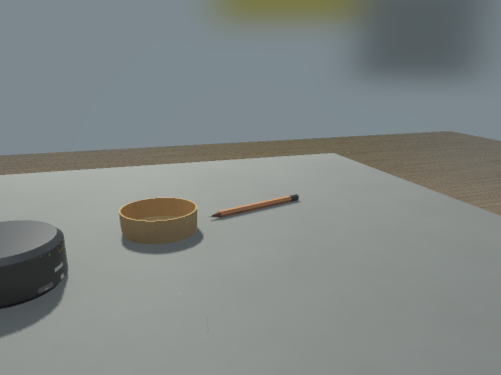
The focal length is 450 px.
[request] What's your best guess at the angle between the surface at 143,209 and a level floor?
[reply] Around 88 degrees
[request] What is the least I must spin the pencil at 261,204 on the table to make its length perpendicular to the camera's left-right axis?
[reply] Around 54 degrees
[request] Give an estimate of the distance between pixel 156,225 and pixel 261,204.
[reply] Around 5 inches
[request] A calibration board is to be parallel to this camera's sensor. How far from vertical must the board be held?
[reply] Around 15 degrees
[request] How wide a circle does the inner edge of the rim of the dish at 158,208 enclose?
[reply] Around 3 inches
